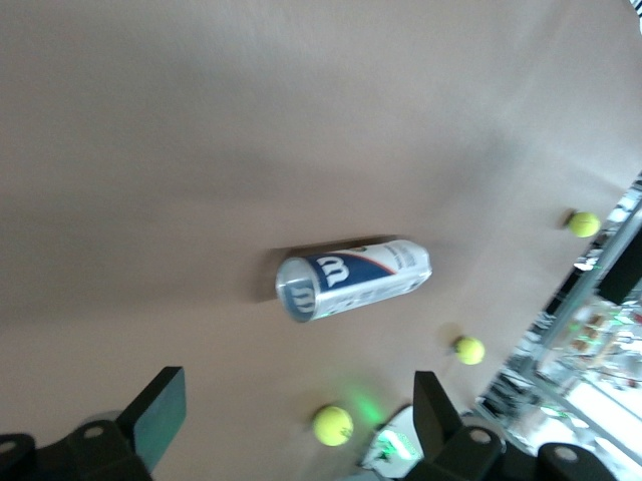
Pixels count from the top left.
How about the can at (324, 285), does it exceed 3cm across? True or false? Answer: true
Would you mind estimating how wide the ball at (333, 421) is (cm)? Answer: 7.3cm
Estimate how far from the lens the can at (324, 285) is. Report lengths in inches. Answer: 16.8in
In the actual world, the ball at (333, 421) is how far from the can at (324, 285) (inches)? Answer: 15.4in
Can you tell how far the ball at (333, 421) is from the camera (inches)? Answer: 27.7in
